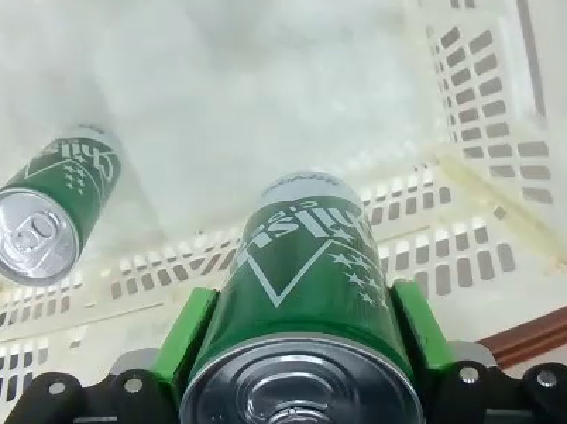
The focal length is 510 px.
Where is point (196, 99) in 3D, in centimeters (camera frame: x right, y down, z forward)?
(-5.8, -7.5, 33.1)

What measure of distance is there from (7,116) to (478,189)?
31.9 centimetres

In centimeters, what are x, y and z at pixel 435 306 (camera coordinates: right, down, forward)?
(6.6, 4.2, 21.4)

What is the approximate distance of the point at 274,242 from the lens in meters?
0.142

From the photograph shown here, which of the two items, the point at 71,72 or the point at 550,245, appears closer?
the point at 550,245

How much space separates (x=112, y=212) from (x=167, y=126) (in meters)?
0.076

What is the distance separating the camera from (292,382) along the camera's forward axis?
0.337 ft

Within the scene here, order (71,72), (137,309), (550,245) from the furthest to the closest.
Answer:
(71,72)
(137,309)
(550,245)

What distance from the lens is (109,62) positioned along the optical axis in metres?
0.317

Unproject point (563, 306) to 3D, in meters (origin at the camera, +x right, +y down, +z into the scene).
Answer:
(0.111, 0.039, 0.182)

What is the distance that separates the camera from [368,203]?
0.332m

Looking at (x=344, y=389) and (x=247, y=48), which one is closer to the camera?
(x=344, y=389)

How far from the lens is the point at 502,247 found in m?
0.238

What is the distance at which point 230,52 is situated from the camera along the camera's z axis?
32.1 centimetres

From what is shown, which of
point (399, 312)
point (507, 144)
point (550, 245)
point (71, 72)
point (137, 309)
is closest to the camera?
point (399, 312)

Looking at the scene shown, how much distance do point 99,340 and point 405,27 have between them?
274 mm

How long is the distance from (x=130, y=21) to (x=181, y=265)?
0.163 m

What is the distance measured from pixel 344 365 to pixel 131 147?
27.6 cm

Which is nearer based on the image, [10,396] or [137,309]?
[10,396]

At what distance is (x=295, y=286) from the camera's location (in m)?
0.118

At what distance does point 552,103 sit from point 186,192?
249mm

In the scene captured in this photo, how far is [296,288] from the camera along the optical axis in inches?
4.61

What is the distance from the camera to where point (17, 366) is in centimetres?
26.1
